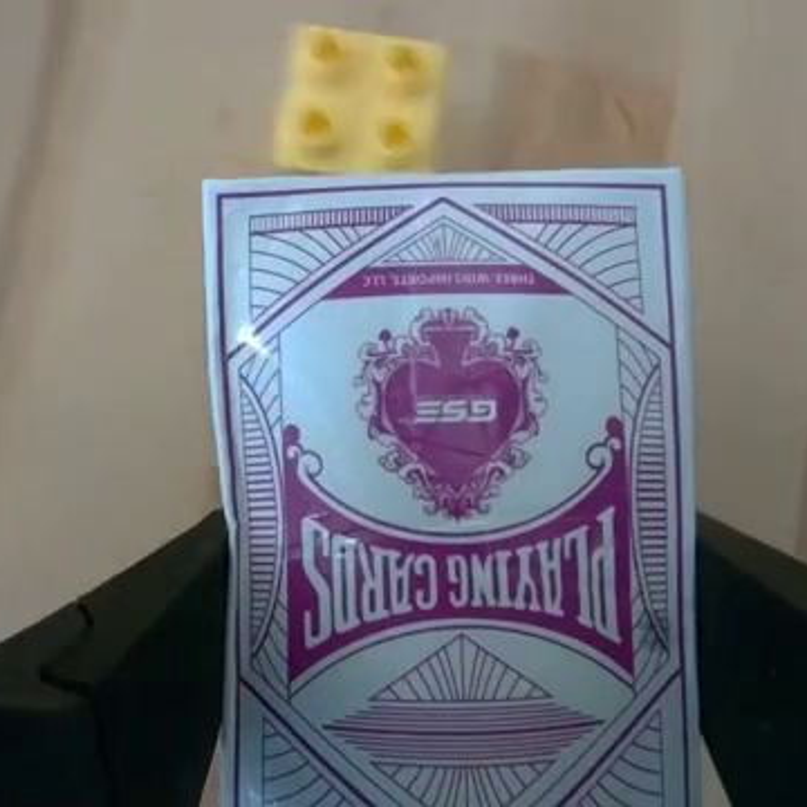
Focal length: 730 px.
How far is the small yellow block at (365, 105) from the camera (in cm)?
14.6
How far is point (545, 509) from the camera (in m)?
0.088
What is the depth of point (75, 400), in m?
0.158
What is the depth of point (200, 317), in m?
0.161
